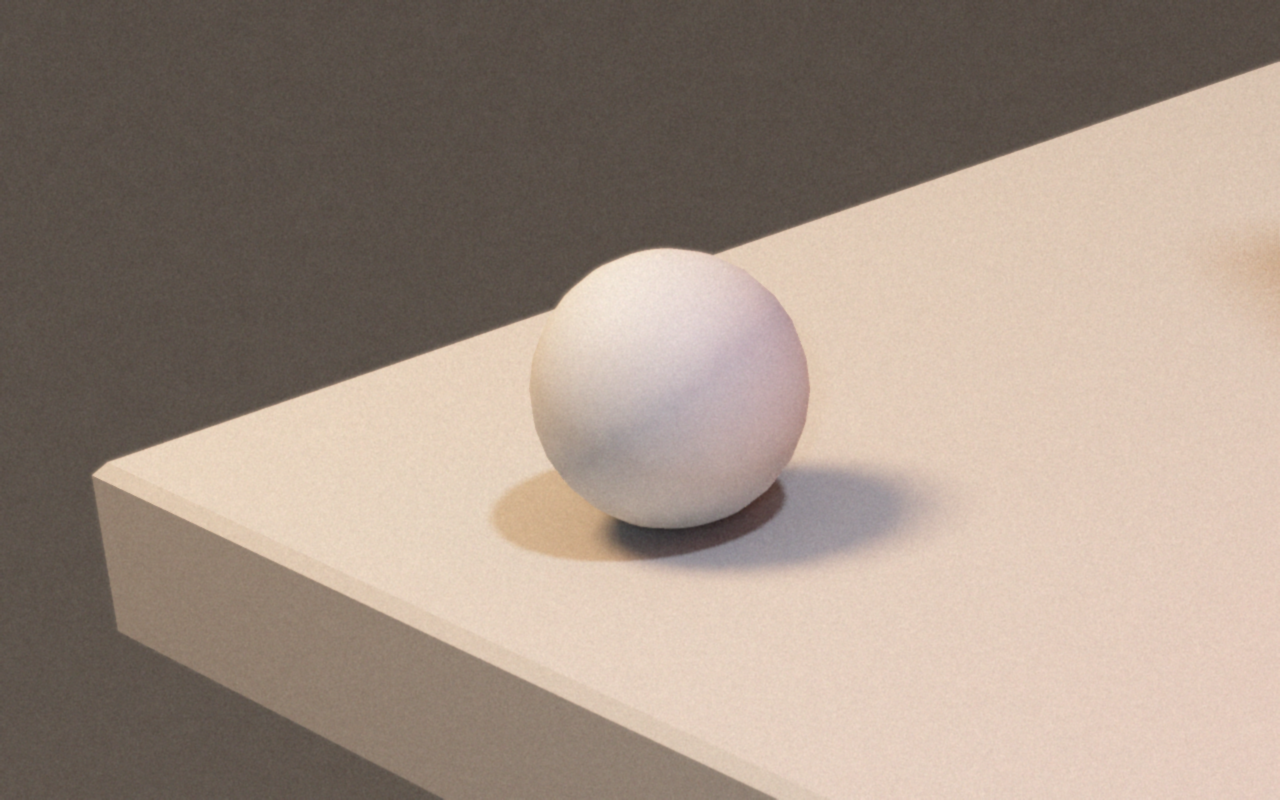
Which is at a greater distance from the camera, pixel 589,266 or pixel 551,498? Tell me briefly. Pixel 589,266 sits farther back.
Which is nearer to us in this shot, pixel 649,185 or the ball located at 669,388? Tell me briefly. The ball located at 669,388, by the look of it.
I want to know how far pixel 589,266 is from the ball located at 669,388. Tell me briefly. Around 265.7 centimetres, point to point.
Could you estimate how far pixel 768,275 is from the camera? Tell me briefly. 89.0 centimetres, roughly.
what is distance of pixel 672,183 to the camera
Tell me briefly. 355.8 centimetres, roughly.
